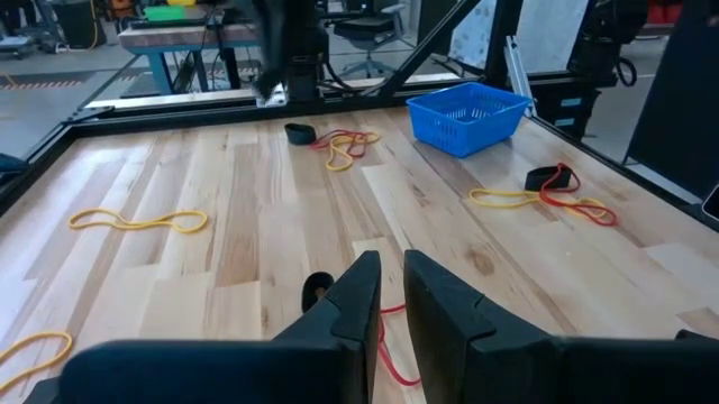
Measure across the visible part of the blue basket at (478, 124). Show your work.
Actual size ~ 16.5 cm
Edge pixels: (415, 133), (529, 103)
Size in the image = sqrt((529 - 415)**2 + (133 - 103)**2) = 118 px
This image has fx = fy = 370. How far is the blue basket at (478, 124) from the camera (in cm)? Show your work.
Depth = focal length * actual size / size in the image = 370 * 16.5 / 118 = 51.7 cm
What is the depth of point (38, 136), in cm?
258.4
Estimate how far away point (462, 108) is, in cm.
59.1
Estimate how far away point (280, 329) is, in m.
0.27
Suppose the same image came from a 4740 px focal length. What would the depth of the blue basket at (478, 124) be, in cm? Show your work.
Depth = focal length * actual size / size in the image = 4740 * 16.5 / 118 = 662.8 cm
